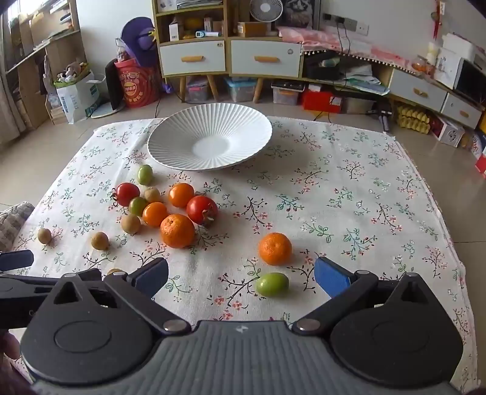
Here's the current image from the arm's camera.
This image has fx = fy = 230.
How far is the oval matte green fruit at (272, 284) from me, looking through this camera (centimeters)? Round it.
Approx. 22 centimeters.
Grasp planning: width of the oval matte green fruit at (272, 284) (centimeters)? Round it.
Approx. 3 centimeters.
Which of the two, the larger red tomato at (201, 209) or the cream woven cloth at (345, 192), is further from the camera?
The cream woven cloth.
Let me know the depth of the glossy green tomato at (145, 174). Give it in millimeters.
Approx. 328 millimeters.
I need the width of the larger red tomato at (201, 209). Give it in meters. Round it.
Approx. 0.04 meters.
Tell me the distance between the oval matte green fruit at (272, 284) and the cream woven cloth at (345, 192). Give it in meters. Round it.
Approx. 0.19 meters.
